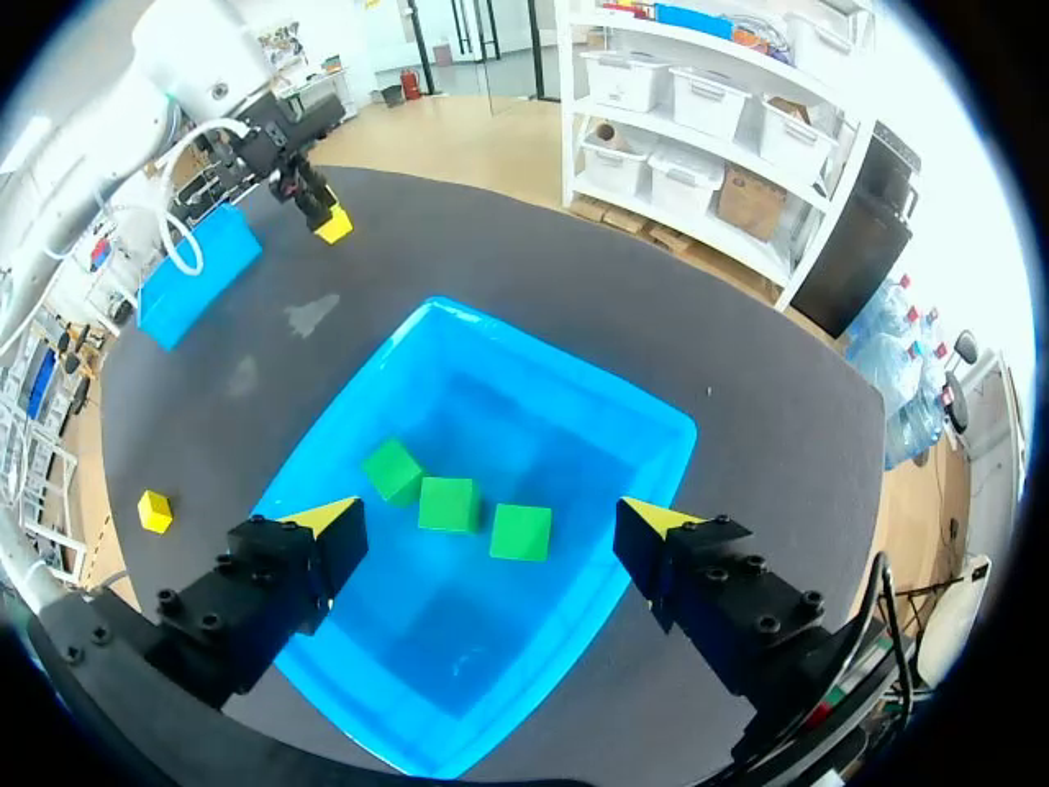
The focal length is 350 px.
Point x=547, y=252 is 0.0in above the tabletop.
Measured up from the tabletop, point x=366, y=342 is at 0.0in.
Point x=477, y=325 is 2.8in above the tabletop.
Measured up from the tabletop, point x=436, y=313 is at 2.7in.
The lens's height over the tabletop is 8.7in.
